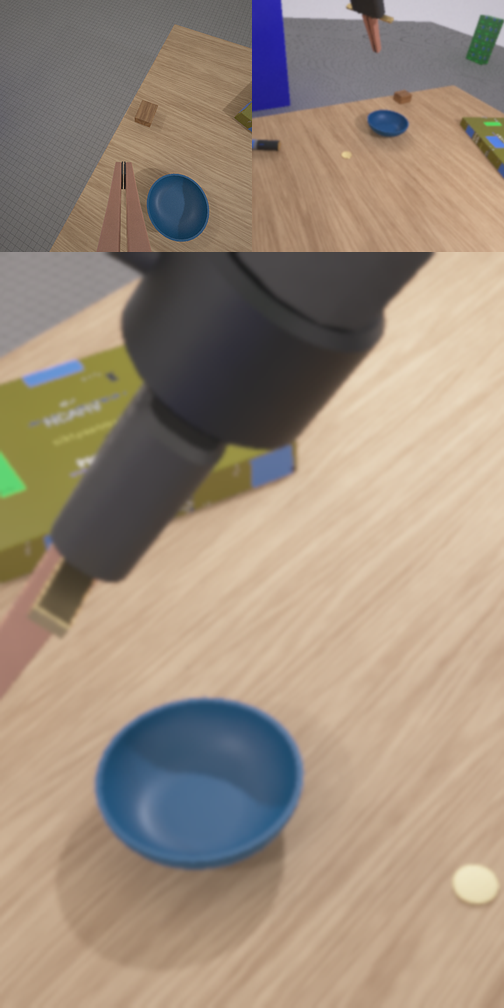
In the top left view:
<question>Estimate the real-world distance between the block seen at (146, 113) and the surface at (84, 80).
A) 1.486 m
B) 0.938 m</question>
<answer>B</answer>
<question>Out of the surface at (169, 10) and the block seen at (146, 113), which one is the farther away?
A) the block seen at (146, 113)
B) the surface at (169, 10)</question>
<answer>B</answer>
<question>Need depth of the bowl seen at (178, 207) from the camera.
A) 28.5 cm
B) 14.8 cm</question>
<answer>A</answer>
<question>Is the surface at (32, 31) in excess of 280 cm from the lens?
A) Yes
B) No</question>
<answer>B</answer>
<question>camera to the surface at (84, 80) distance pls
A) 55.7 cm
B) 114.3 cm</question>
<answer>B</answer>
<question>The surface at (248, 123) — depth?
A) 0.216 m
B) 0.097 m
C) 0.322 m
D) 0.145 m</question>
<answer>C</answer>
